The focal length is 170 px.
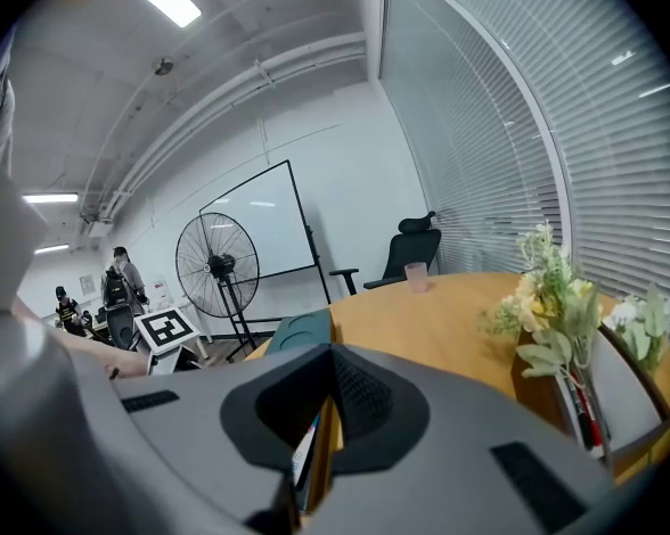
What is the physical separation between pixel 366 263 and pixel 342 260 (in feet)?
0.764

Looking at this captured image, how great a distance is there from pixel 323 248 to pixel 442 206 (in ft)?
3.587

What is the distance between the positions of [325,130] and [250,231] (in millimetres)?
1257

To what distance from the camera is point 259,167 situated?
1616mm

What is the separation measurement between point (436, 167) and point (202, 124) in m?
2.381

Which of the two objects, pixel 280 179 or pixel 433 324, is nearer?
pixel 433 324

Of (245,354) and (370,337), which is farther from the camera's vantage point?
(245,354)

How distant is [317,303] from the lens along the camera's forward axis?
1782 millimetres

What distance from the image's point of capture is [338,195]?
1556 millimetres

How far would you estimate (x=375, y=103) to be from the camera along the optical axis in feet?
4.284

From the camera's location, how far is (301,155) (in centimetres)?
153.6

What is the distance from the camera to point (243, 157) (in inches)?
63.64

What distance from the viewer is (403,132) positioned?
1.146m

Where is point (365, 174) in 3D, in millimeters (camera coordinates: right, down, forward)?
(287, -864, 1474)

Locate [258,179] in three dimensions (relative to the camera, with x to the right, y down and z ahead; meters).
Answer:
(-0.650, -0.748, 1.280)

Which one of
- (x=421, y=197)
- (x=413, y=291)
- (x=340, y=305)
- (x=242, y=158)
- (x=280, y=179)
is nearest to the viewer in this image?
(x=413, y=291)

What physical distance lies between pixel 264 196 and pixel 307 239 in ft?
1.719

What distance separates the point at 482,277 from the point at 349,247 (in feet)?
3.972

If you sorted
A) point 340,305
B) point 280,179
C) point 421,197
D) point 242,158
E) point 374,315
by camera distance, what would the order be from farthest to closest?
point 242,158, point 421,197, point 280,179, point 340,305, point 374,315

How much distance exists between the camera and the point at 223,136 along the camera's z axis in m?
1.597

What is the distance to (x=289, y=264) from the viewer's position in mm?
1383

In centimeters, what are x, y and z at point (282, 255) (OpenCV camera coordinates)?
(-43.8, -9.8, 138.3)

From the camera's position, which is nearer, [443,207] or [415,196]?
[443,207]
